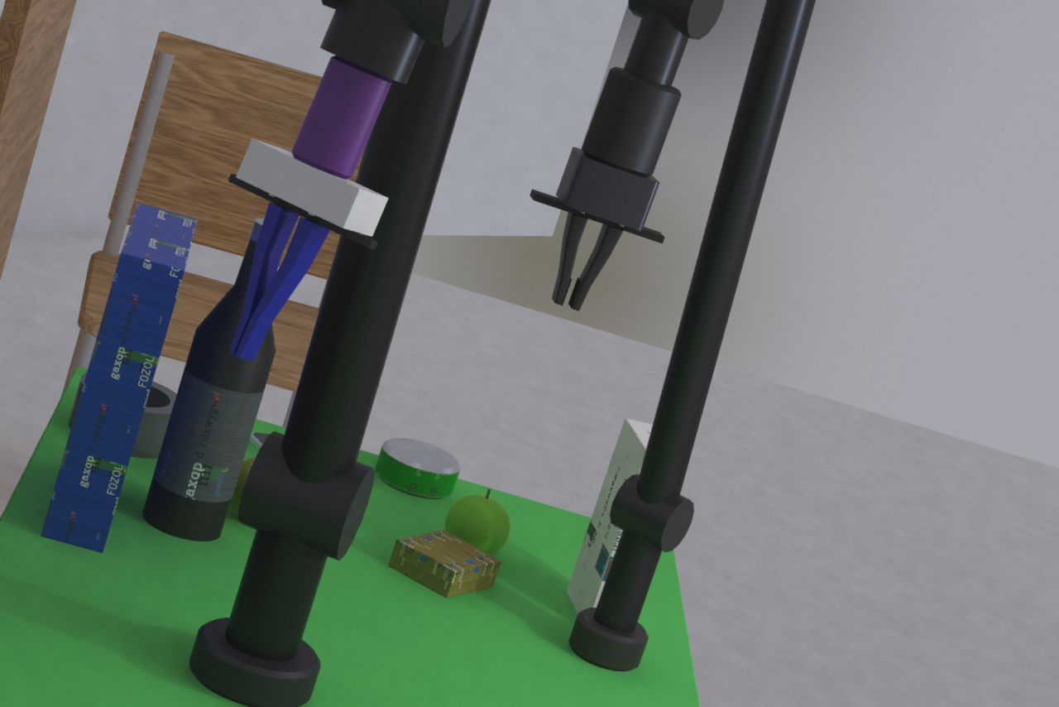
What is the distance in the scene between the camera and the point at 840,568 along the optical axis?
604.4 cm

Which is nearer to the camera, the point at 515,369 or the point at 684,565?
the point at 684,565

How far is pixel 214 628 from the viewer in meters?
2.39

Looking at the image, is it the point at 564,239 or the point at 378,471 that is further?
the point at 378,471

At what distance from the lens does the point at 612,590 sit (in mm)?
2674

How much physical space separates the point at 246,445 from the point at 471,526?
0.27 meters

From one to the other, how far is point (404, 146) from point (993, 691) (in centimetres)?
362.8

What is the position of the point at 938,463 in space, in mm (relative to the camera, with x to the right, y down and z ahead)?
(1006, 269, 7090)

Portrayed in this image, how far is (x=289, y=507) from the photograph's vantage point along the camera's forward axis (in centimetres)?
231.5

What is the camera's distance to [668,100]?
2309 mm

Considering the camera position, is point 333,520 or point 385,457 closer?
point 333,520

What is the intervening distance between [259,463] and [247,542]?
0.39 meters

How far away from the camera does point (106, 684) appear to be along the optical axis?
2.31m

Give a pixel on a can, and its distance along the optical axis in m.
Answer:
[417, 468], 2.961 m

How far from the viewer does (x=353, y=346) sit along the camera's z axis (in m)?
2.27

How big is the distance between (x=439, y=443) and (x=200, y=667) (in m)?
3.65

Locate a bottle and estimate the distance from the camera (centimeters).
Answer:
[210, 421], 262.7 centimeters

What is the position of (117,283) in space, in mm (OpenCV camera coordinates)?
(-356, -60, 2494)

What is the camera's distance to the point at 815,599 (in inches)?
228.27
